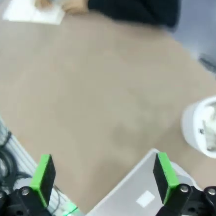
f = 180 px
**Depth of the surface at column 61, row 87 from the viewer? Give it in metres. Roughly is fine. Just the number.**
0.55

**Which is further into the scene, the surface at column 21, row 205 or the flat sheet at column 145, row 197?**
flat sheet at column 145, row 197

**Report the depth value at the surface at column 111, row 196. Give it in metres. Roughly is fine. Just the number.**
0.50

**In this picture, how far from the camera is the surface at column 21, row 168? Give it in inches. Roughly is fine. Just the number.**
29

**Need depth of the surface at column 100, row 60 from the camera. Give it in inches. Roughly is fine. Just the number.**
21

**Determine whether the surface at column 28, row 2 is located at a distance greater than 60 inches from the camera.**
Nope.

